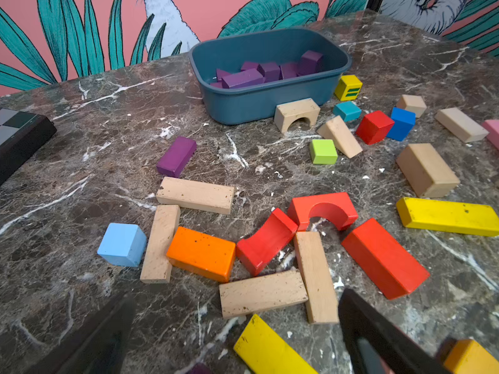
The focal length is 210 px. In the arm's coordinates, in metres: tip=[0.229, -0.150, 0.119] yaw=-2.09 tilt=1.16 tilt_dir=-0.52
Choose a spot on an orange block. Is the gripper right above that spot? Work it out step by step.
Orange block: at (201, 253)
Where the gripper would land: (235, 330)
Gap right in the image ~ -0.030 m
Gap up in the image ~ 0.052 m
Image right, in the arm's axes = (cos(yaw), sin(yaw)) = (cos(-2.09), sin(-2.09)) = (-0.496, -0.868)
Image up, in the arm's axes = (-sin(yaw), cos(yaw)) = (0.868, -0.496)
Move = gap right * image right + gap up * image up = -0.030 * (-0.496, -0.868) + 0.052 * (0.868, -0.496) = (0.060, 0.000) m
New position = tip + move = (0.229, -0.150) + (0.060, 0.000) = (0.289, -0.150) m
Length of the move = sqrt(0.060**2 + 0.000**2) = 0.060 m
Lined up (within 0.02 m)? 0.060 >= 0.02, so no
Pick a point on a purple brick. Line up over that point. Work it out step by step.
Purple brick: at (172, 162)
Where the gripper would land: (235, 330)
Gap right in the image ~ -0.080 m
Gap up in the image ~ 0.171 m
Image right, in the arm's axes = (cos(yaw), sin(yaw)) = (cos(-2.09), sin(-2.09)) = (-0.496, -0.868)
Image up, in the arm's axes = (-sin(yaw), cos(yaw)) = (0.868, -0.496)
Move = gap right * image right + gap up * image up = -0.080 * (-0.496, -0.868) + 0.171 * (0.868, -0.496) = (0.188, -0.015) m
New position = tip + move = (0.229, -0.150) + (0.188, -0.015) = (0.417, -0.165) m
Length of the move = sqrt(0.188**2 + (-0.015)**2) = 0.189 m
Lined up before moving (within 0.02 m)? 0.189 >= 0.02, so no
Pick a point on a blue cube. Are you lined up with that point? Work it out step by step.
Blue cube: at (122, 246)
Where the gripper would land: (235, 330)
Gap right in the image ~ -0.103 m
Gap up in the image ~ 0.059 m
Image right, in the arm's axes = (cos(yaw), sin(yaw)) = (cos(-2.09), sin(-2.09)) = (-0.496, -0.868)
Image up, in the arm's axes = (-sin(yaw), cos(yaw)) = (0.868, -0.496)
Move = gap right * image right + gap up * image up = -0.103 * (-0.496, -0.868) + 0.059 * (0.868, -0.496) = (0.102, 0.060) m
New position = tip + move = (0.229, -0.150) + (0.102, 0.060) = (0.331, -0.090) m
Length of the move = sqrt(0.102**2 + 0.060**2) = 0.118 m
Lined up (within 0.02 m)? 0.118 >= 0.02, so no
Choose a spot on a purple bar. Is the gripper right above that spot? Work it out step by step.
Purple bar: at (247, 78)
Where the gripper would land: (235, 330)
Gap right in the image ~ 0.022 m
Gap up in the image ~ 0.306 m
Image right, in the arm's axes = (cos(yaw), sin(yaw)) = (cos(-2.09), sin(-2.09)) = (-0.496, -0.868)
Image up, in the arm's axes = (-sin(yaw), cos(yaw)) = (0.868, -0.496)
Move = gap right * image right + gap up * image up = 0.022 * (-0.496, -0.868) + 0.306 * (0.868, -0.496) = (0.255, -0.171) m
New position = tip + move = (0.229, -0.150) + (0.255, -0.171) = (0.484, -0.321) m
Length of the move = sqrt(0.255**2 + (-0.171)**2) = 0.307 m
Lined up (within 0.02 m)? 0.307 >= 0.02, so no
